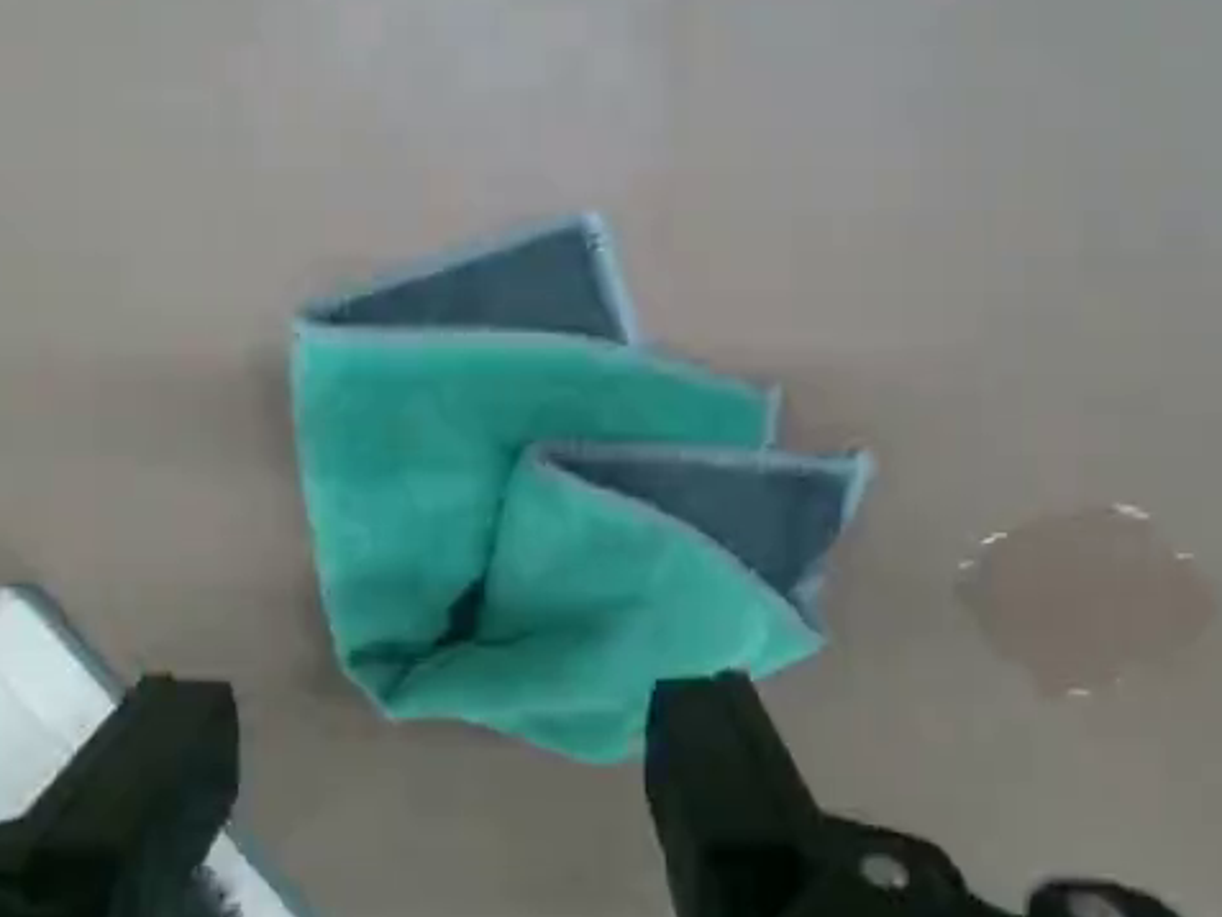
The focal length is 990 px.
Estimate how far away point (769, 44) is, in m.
0.266
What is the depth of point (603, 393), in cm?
27.8
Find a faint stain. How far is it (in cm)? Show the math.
Location: (1084, 592)
Edge pixels: (991, 646), (1172, 543)
Apparent size = √((1172 − 991)² + (646 − 543)²) = 208 px
Real size ≈ 6.1 cm
Distance = focal length × real size / apparent size = 990 × 6.1 / 208 = 29.0 cm
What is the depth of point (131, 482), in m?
0.290
